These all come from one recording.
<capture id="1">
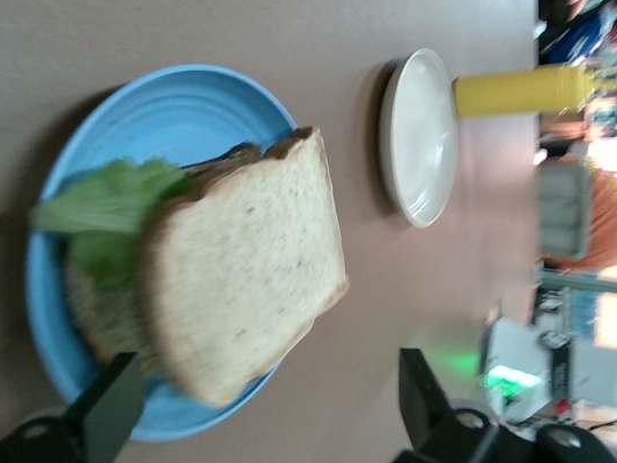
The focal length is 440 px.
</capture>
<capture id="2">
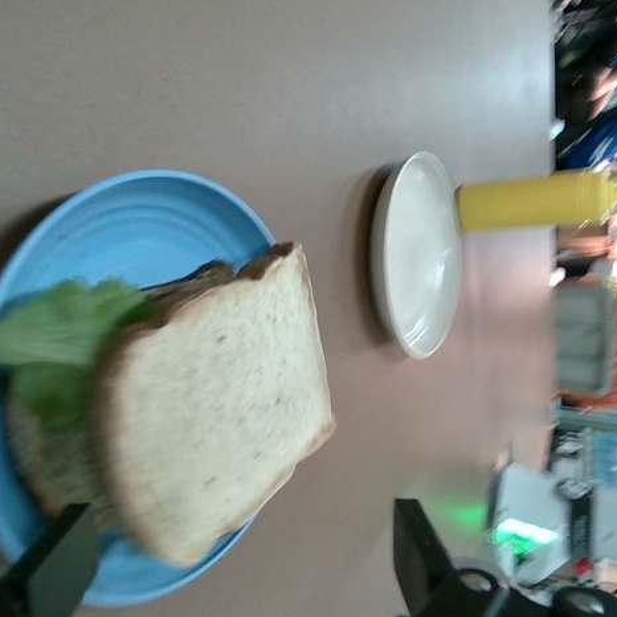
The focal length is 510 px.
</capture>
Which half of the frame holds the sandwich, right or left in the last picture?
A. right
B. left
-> B
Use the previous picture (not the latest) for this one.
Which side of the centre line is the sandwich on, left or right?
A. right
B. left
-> B
